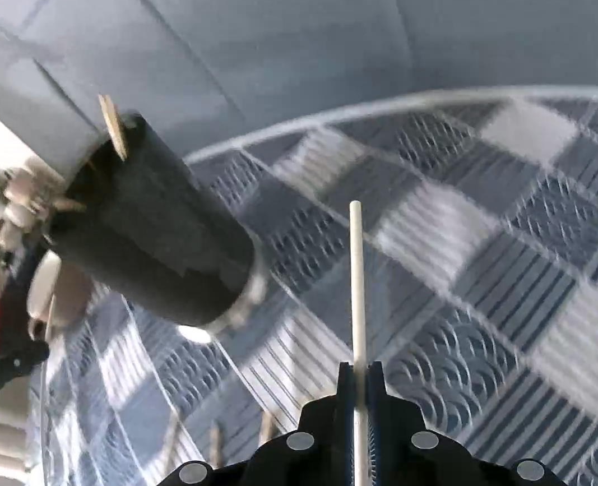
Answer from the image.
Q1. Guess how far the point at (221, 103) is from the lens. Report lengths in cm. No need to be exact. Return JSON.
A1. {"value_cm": 37}

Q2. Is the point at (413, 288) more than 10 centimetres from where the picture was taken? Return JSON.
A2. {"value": true}

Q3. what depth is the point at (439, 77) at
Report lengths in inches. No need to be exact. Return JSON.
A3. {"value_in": 12}

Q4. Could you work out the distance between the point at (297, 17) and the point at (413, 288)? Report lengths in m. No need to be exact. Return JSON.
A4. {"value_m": 0.26}

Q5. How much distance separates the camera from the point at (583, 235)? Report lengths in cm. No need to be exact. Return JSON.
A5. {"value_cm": 19}

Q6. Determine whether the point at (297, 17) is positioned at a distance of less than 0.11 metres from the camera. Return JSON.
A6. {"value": false}

